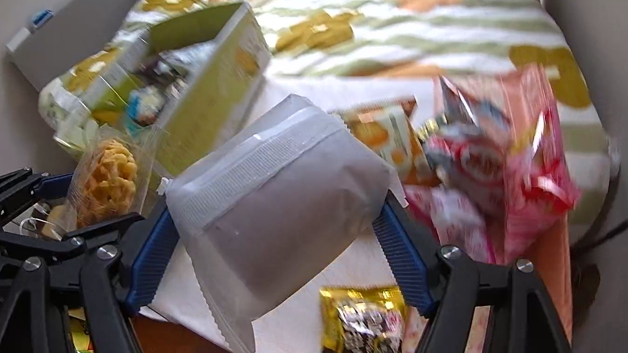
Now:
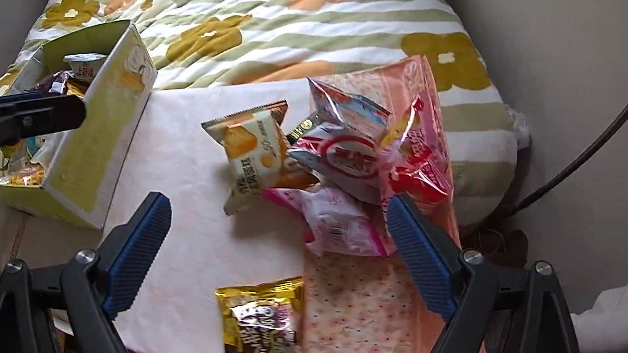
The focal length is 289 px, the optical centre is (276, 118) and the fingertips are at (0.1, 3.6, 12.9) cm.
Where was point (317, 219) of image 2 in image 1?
[448, 224]
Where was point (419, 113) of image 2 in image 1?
[549, 123]
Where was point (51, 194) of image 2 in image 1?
[151, 165]
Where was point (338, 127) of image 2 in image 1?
[473, 129]
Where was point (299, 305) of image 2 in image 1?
[406, 313]
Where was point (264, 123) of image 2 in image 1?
[396, 117]
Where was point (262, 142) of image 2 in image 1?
[394, 137]
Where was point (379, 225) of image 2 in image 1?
[494, 236]
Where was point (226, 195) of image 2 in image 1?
[346, 189]
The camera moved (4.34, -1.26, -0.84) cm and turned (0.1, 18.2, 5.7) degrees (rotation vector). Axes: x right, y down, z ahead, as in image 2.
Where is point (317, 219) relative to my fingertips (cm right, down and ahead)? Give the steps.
Same point in image 1: (448, 224)
Lens distortion: too large to triangulate
Depth ≈ 23.7 cm
Right of the camera ≈ 3.6 cm
Down from the camera ≈ 8.7 cm
From the fingertips = (right, down, depth) - fingertips = (3.6, 8.7, 23.7) - (0.1, 3.6, 12.9) = (3.5, 5.1, 10.8) cm
Is that point where the fingertips would close? no
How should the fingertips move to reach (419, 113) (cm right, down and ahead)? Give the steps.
Same point in image 1: (549, 123)
Lens distortion: too large to triangulate
Depth ≈ 23.4 cm
Right of the camera ≈ 12.8 cm
Down from the camera ≈ -0.4 cm
From the fingertips = (right, down, depth) - fingertips = (12.8, -0.4, 23.4) - (0.1, 3.6, 12.9) = (12.7, -4.0, 10.5) cm
Is that point where the fingertips would close? no
